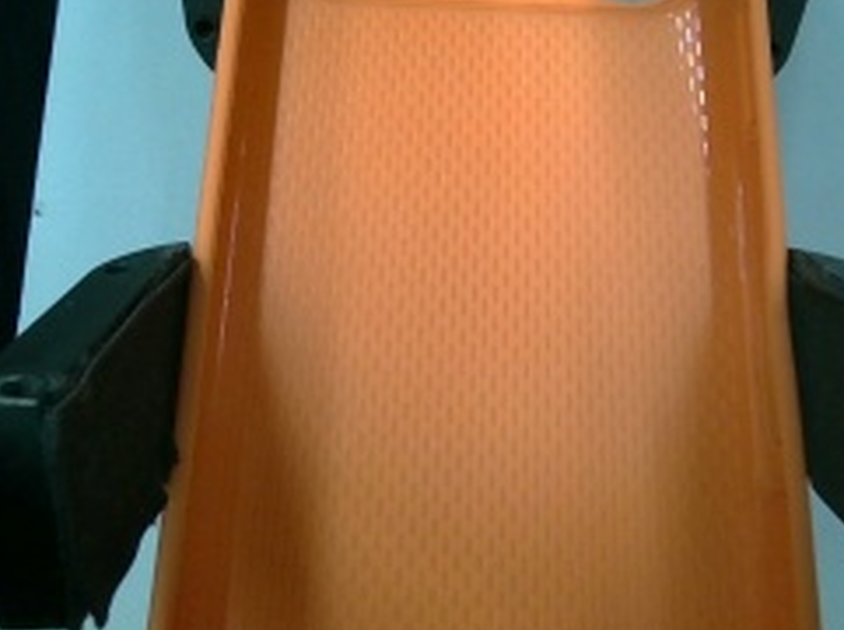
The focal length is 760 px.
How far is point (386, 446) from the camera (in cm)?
8.4
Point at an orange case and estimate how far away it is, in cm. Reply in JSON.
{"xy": [492, 470], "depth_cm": 8.3}
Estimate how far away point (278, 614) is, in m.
0.079
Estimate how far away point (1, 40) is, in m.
0.249
